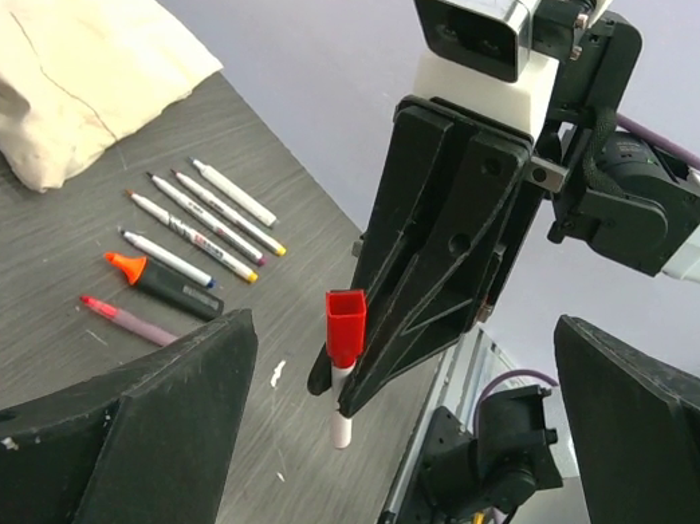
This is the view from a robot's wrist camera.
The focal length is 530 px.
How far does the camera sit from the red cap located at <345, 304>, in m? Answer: 0.181 metres
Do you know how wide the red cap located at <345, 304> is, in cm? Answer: 1.2 centimetres
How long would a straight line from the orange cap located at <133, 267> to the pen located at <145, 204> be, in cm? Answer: 7.8 centimetres
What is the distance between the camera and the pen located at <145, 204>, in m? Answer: 0.454 metres
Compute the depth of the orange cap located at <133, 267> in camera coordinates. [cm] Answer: 40.1 centimetres
